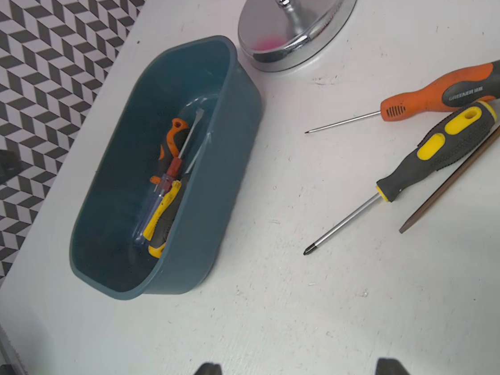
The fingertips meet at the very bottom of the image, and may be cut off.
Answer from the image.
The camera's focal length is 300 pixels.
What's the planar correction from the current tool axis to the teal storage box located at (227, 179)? 4.8 centimetres to the left and 2.0 centimetres down
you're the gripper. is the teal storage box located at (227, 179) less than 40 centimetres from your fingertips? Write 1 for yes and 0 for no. 1
